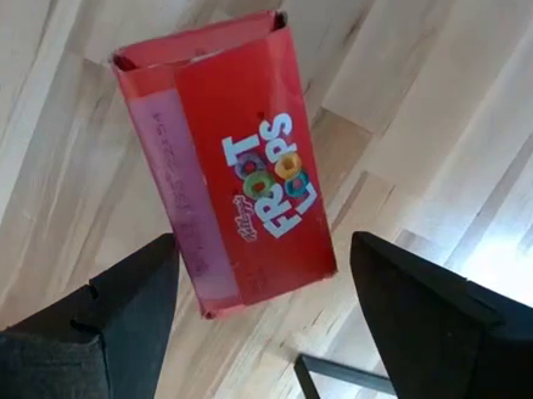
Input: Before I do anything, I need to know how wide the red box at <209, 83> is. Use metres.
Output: around 0.038 metres
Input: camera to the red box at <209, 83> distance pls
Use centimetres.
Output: around 8.8 centimetres
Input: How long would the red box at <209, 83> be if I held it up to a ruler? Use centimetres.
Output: around 6.9 centimetres
